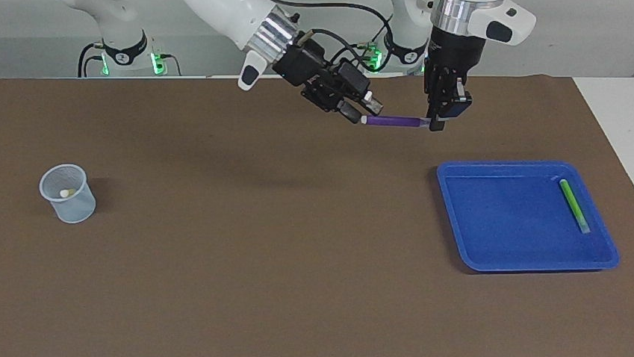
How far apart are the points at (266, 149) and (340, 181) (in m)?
0.20
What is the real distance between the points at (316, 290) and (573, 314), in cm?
49.7
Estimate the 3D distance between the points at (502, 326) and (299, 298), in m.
0.39
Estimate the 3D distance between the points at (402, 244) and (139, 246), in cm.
55.1
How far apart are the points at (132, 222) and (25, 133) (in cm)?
38.4
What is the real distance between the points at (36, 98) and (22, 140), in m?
0.14
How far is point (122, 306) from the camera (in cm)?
87.9
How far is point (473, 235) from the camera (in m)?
0.97
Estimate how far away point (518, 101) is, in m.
1.21
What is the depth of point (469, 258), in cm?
92.6
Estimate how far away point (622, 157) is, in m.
1.11
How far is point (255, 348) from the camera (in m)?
0.84
